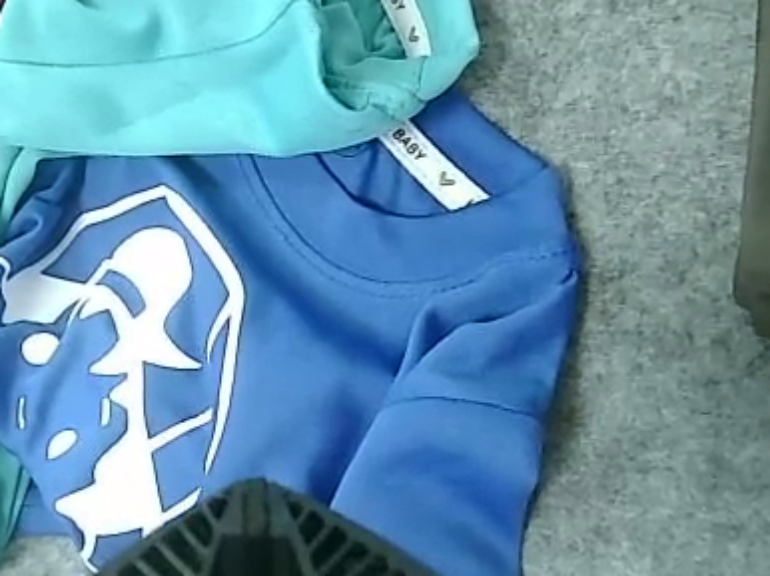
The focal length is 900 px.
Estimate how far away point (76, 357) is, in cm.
27.9
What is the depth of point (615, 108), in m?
0.251
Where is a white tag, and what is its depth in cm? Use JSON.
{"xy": [419, 40], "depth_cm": 26.8}
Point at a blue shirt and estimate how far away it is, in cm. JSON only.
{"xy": [336, 325], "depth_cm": 26.2}
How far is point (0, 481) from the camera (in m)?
0.291
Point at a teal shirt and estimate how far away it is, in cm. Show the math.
Location: (230, 26)
Edge pixels: (2, 13), (471, 13)
Span in the image = 471 - 2 = 469 px
Physical span ≈ 14.0 cm
Distance = focal length × physical span / span in the image = 900 × 14.0 / 469 = 26.9 cm
